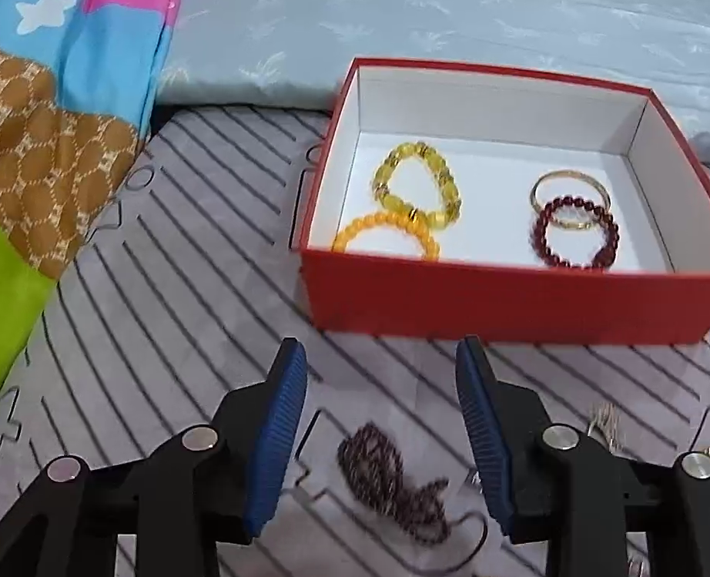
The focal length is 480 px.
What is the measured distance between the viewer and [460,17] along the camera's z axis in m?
0.415

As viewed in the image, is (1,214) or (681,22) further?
(681,22)

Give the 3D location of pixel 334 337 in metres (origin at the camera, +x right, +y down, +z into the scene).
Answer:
(-0.011, 0.026, 0.249)

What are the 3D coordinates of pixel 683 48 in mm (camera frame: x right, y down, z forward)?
(392, -273, 409)

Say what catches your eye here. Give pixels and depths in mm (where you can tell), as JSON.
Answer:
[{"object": "dark red bead bracelet", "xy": [576, 232]}, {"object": "light blue quilt", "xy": [532, 2], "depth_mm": 454}, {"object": "gold bangle", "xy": [571, 190]}, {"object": "red box", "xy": [500, 303], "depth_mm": 211}, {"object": "dark bead string", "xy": [394, 476]}]

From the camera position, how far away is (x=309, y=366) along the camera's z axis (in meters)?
0.239

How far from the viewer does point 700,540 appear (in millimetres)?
49

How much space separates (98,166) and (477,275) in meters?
0.303

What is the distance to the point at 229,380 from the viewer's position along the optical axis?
9.23 inches

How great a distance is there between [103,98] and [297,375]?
0.347 meters

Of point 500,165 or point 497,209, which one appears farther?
point 500,165

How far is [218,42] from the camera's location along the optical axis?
385 millimetres

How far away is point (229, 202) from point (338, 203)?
7.8 cm

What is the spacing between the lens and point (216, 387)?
0.232 meters

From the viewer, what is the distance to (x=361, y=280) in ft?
0.688

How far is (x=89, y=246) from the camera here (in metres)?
0.290

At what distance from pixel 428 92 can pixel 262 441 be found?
29.9cm

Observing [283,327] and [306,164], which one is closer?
[283,327]
